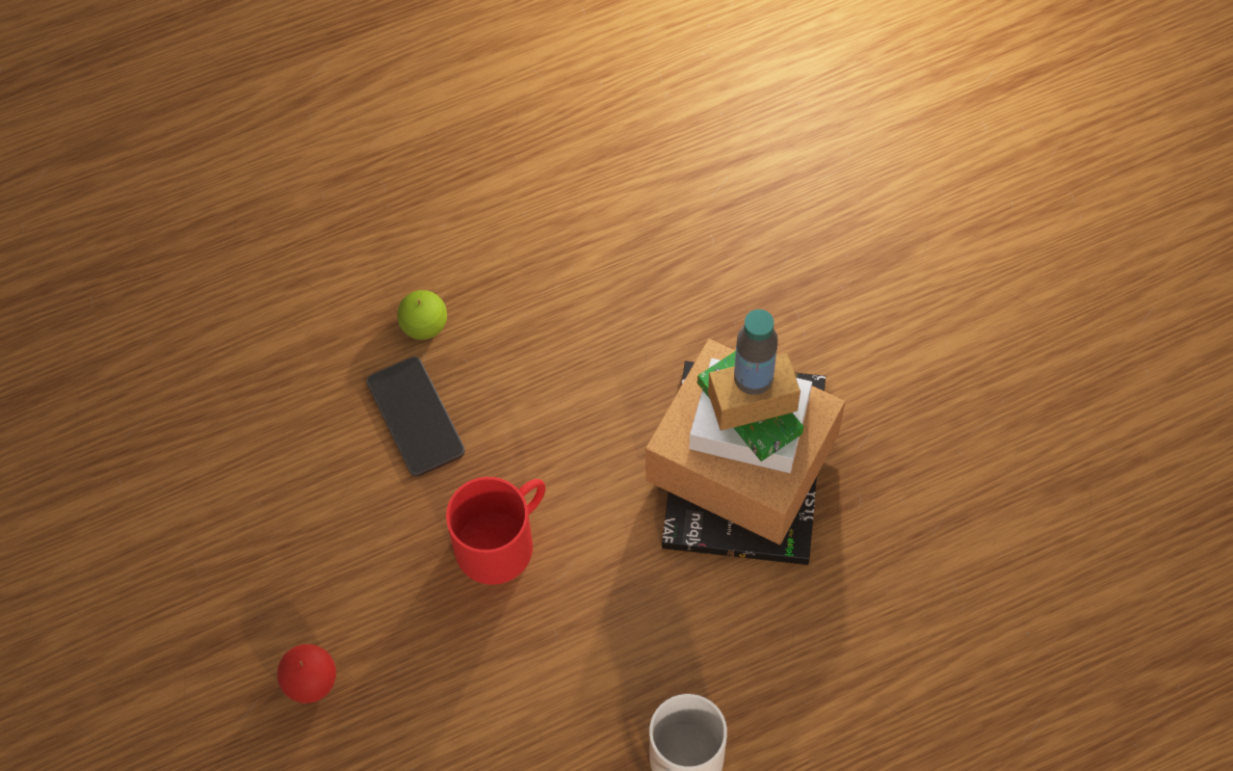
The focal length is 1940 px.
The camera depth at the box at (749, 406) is 6.8 feet.
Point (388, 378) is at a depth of 7.6 feet.
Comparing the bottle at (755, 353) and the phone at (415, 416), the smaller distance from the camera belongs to the bottle.
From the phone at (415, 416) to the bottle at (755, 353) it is 1.6 feet.
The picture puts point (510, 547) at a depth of 7.0 feet.
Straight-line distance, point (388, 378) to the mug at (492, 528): 0.8 feet.
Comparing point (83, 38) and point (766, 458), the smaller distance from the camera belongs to point (766, 458).
